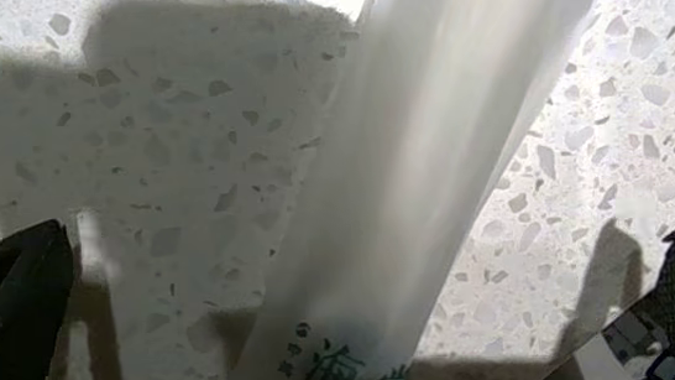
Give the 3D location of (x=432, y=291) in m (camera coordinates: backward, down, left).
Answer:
(-0.129, 0.016, -0.015)

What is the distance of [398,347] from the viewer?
0.13m

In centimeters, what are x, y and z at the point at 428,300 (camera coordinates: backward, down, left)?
(-12.9, 1.8, -1.4)

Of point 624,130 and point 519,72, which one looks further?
point 624,130

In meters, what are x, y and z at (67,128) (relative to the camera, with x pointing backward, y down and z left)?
(-0.135, -0.010, 0.045)

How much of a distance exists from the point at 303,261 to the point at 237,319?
1.8cm

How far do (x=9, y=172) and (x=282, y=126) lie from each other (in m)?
0.05

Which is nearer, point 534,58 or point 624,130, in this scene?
point 534,58

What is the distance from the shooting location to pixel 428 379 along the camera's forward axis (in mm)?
147

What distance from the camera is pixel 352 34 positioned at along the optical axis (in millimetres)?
138

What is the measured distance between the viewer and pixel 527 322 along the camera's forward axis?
5.82 inches

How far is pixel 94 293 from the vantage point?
13.9 centimetres

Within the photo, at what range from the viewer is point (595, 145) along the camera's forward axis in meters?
0.14

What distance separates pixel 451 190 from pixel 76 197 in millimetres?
63

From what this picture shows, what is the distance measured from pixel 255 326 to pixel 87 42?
5.5 cm

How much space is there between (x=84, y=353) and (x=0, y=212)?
0.093 ft

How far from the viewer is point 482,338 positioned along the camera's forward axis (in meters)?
0.15

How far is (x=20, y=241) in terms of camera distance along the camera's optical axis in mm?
124

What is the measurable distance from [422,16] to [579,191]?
45mm

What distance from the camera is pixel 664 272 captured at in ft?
0.46
